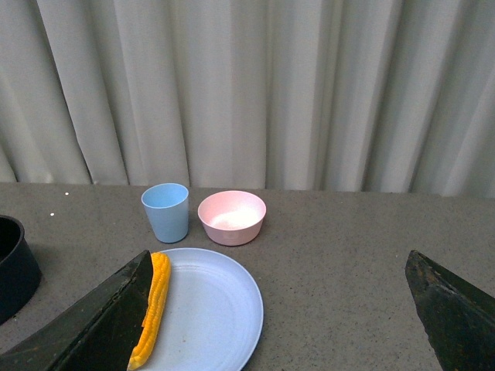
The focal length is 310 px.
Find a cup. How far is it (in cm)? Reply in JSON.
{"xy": [162, 210], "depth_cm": 48.3}
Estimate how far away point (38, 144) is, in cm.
66.3
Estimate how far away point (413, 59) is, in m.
0.552
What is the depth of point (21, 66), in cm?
56.6
